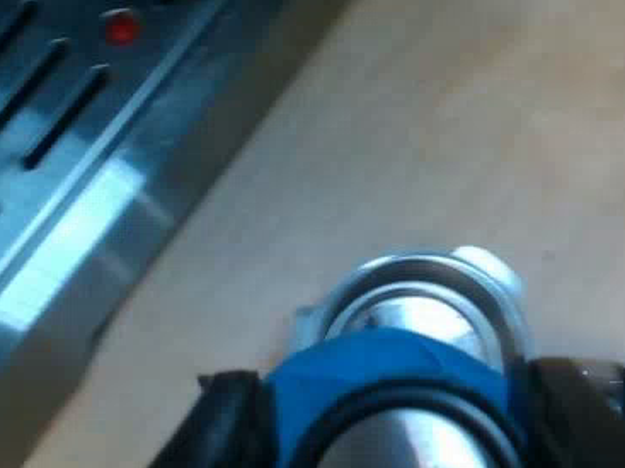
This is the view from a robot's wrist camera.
* **the holder near <428, 291> distance to camera:** 0.282 m
* **viewer distance to the spot at <608, 315>:** 0.327 m
* **lens-to-spot at <605, 131> distance:** 0.346 m
* **distance between the spot at <608, 315> and the holder near <428, 291>:** 0.078 m
* **depth of the spot at <557, 296>:** 0.330 m
* **Distance (the spot at <200, 189>, the spot at <62, 201>):** 0.066 m
* **the spot at <62, 201> depth value:** 0.292 m
* **estimated depth of the spot at <133, 41>:** 0.305 m
